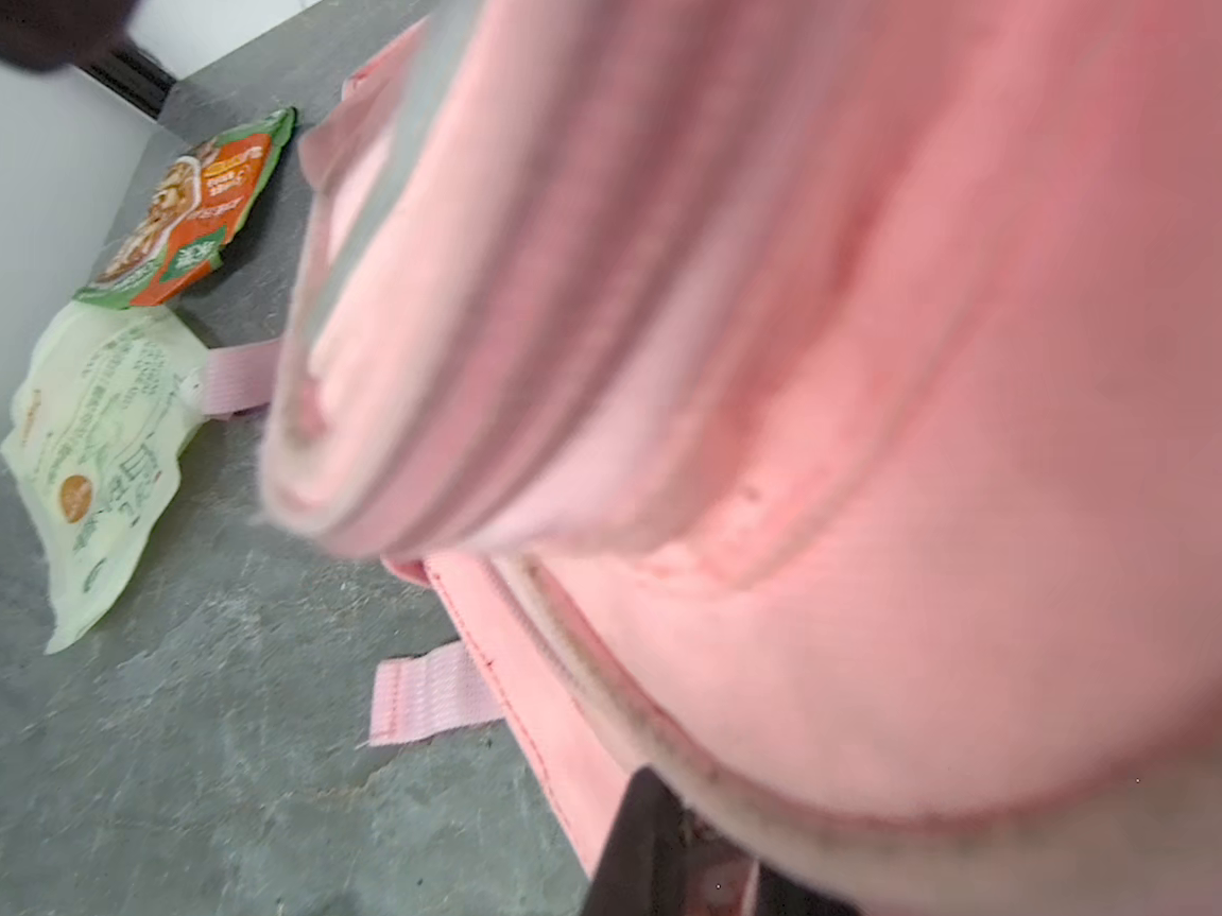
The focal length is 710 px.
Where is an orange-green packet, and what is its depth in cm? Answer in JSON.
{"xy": [217, 177], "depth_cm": 44.9}
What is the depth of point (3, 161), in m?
0.548
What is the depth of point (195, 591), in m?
0.326
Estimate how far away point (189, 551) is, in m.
0.339
